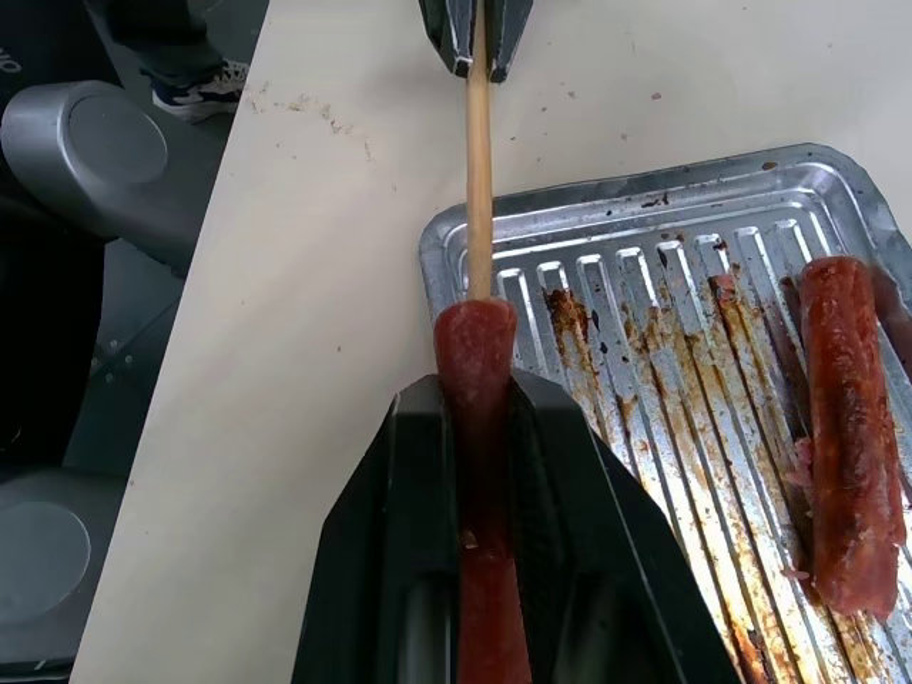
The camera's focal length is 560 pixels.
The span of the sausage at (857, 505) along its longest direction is 0.095 meters.
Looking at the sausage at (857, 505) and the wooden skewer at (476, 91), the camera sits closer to the wooden skewer.
